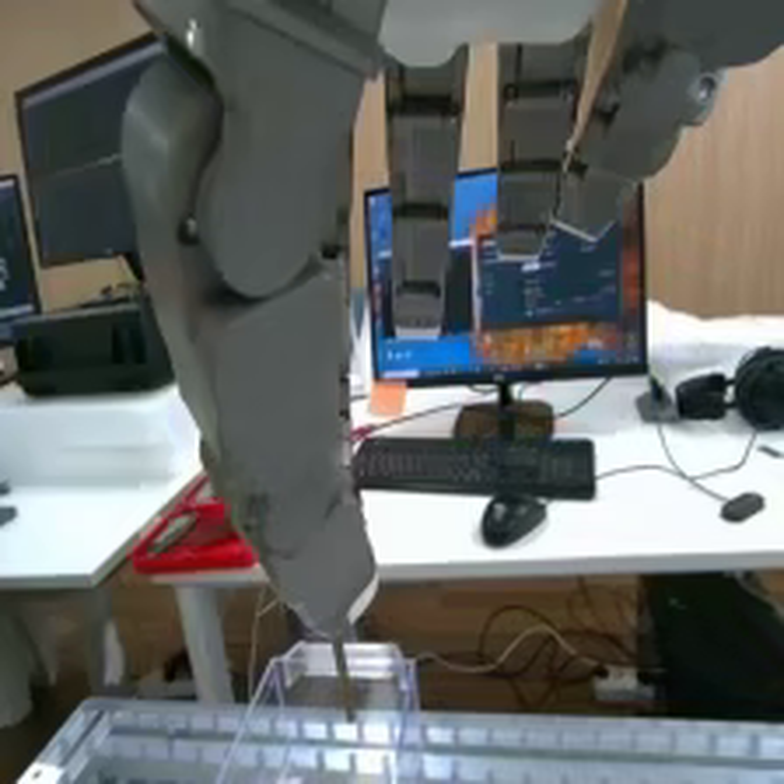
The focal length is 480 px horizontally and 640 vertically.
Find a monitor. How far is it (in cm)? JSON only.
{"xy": [575, 309], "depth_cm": 91.3}
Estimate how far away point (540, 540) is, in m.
0.661
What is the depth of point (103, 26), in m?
2.680
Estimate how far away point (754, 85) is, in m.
1.985
